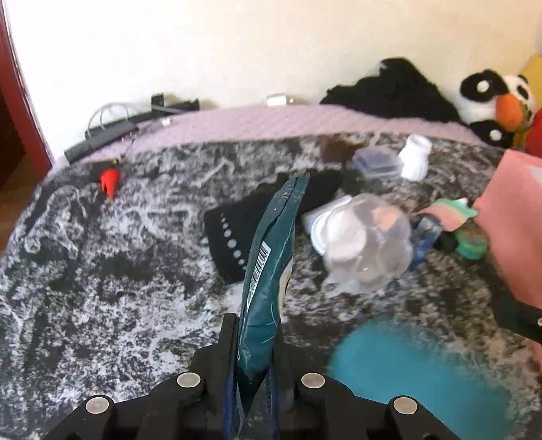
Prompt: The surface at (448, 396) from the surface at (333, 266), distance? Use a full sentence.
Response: The vector from the surface at (448, 396) to the surface at (333, 266) has a length of 0.197m.

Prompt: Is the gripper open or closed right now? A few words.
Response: closed on a teal packet

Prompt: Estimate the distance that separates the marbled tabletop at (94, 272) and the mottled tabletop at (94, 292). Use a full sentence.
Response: Measured in 3D, the distance from the marbled tabletop at (94, 272) to the mottled tabletop at (94, 292) is 0.029m.

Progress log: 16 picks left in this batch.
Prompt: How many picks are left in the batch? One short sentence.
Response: There are 16 picks left in the batch.

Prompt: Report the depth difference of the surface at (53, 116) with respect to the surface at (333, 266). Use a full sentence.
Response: Relative to the camera, the surface at (53, 116) is deeper than the surface at (333, 266) by 0.302m.

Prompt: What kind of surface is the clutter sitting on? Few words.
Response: black and white mottled surface

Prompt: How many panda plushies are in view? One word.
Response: One

